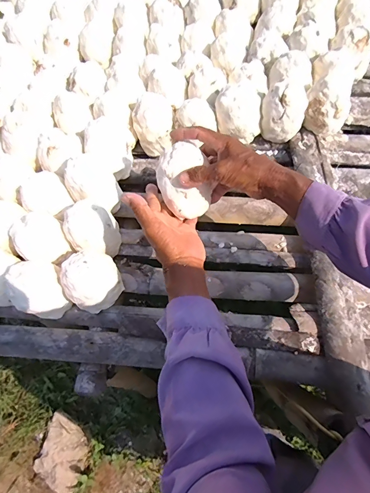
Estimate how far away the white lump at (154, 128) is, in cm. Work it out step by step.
Endpoints: (155, 93), (150, 156)
Real size ≈ 12.5 cm
Size in the image = √((155 - 150)² + (156 - 93)²) = 63 px
Focal length ≈ 330 px
Distance = focal length × real size / size in the image = 330 × 12.5 / 63 = 65.5 cm
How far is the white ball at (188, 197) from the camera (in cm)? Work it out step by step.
Endpoints: (184, 141), (184, 219)
Real size ≈ 11.4 cm
Size in the image = 219 - 141 = 78 px
Distance = focal length × real size / size in the image = 330 × 11.4 / 78 = 48.2 cm
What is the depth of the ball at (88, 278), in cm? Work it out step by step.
Endpoints: (59, 282), (122, 282)
Real size ≈ 9.8 cm
Size in the image = 122 - 59 = 63 px
Distance = focal length × real size / size in the image = 330 × 9.8 / 63 = 51.3 cm
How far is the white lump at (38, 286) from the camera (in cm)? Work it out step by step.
Endpoints: (6, 293), (64, 294)
Real size ≈ 8.9 cm
Size in the image = √((64 - 6)² + (294 - 293)²) = 58 px
Distance = focal length × real size / size in the image = 330 × 8.9 / 58 = 50.6 cm
